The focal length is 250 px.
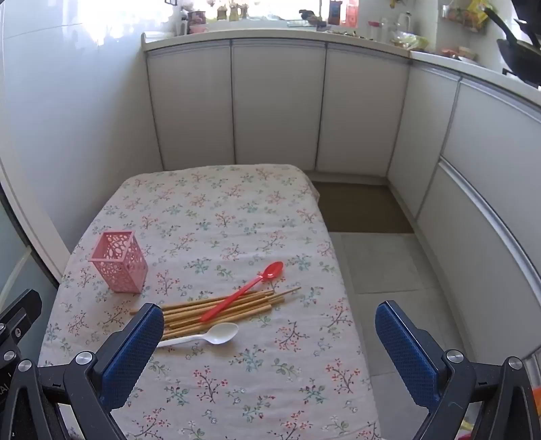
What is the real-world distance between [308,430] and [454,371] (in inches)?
12.70

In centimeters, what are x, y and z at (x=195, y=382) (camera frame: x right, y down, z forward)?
(-11.3, 22.9, 31.2)

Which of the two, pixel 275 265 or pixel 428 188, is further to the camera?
pixel 428 188

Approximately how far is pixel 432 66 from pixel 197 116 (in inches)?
41.23

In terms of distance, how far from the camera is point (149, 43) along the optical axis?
778 mm

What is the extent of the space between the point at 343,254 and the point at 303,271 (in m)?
0.510

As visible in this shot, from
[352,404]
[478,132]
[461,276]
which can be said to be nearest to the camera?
[352,404]

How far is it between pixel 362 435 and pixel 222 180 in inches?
27.23

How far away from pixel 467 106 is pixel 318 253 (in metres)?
0.691

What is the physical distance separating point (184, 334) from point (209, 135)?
980 millimetres

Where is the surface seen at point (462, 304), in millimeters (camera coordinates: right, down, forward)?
(628, 249, 626)

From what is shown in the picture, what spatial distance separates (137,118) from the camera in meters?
0.897

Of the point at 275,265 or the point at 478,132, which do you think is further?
the point at 478,132

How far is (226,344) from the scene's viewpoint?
364 millimetres

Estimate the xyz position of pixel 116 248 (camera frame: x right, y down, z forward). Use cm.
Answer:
(-30.5, 4.0, 42.6)

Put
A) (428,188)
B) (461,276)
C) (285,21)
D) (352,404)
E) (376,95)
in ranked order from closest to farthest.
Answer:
(352,404), (461,276), (428,188), (376,95), (285,21)

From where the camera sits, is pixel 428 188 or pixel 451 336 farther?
pixel 428 188

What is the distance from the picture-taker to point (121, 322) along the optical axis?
371 mm

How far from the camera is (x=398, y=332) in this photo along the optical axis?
69 millimetres

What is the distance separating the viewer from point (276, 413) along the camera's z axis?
283 millimetres

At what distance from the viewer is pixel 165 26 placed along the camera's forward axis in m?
0.903

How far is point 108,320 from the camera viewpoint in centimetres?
36.8

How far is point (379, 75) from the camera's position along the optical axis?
90.2 cm
